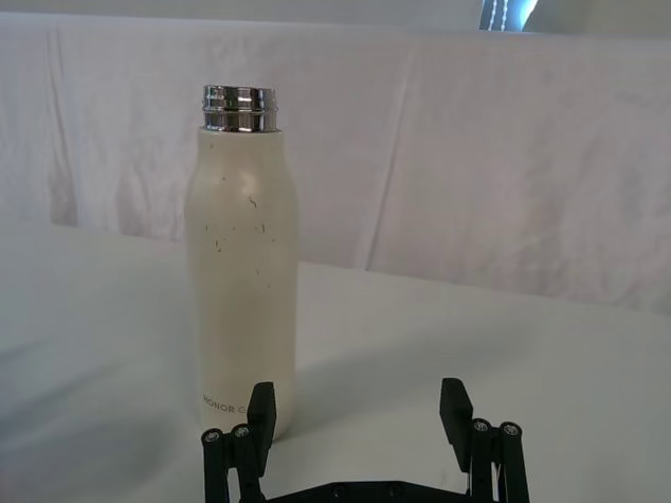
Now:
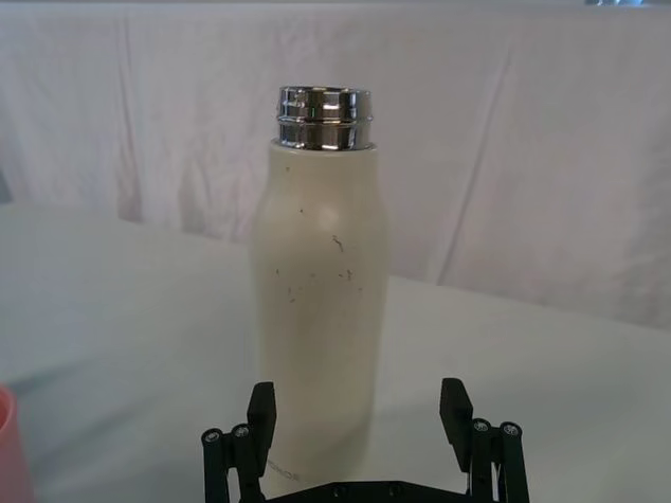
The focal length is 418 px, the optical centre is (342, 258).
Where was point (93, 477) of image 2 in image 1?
[47, 434]
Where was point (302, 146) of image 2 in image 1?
[223, 129]
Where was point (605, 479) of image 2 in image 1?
[488, 401]
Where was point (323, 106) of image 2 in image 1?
[238, 98]
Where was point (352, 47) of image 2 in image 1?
[278, 59]
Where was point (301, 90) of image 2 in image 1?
[220, 87]
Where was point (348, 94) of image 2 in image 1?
[257, 90]
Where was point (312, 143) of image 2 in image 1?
[231, 126]
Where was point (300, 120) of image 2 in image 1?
[220, 109]
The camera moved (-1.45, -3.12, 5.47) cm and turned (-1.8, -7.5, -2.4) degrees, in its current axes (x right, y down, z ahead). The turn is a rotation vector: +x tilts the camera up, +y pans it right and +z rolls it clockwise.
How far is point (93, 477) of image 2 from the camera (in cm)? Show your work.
Same point in image 1: (47, 434)
Lens distortion: small
Corrected for the turn = (47, 434) rotated by (1.8, 7.5, 2.4) degrees = (119, 396)
Shift in y = 396 - 477 = -81 px
Pixels from centre = 396 - 258 = 138 px
Depth = (focal length × move down - pixels from centre × move ahead) / shift = (418 × (-3.12) - 138 × 5.47) / (-81) = (-1304.16 - 754.86) / (-81) = -2059.02 / (-81) = 25.4 cm
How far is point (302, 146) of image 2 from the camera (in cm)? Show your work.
Same point in image 1: (223, 129)
Lens distortion: small
Corrected for the turn = (223, 129) rotated by (1.8, 7.5, 2.4) degrees = (285, 115)
Shift in y = 115 - 146 = -31 px
Pixels from centre = 115 - 258 = -143 px
Depth = (focal length × move down - pixels from centre × move ahead) / shift = (418 × (-3.12) - (-143) × 5.47) / (-31) = (-1304.16 - (-782.21)) / (-31) = -521.95 / (-31) = 16.8 cm
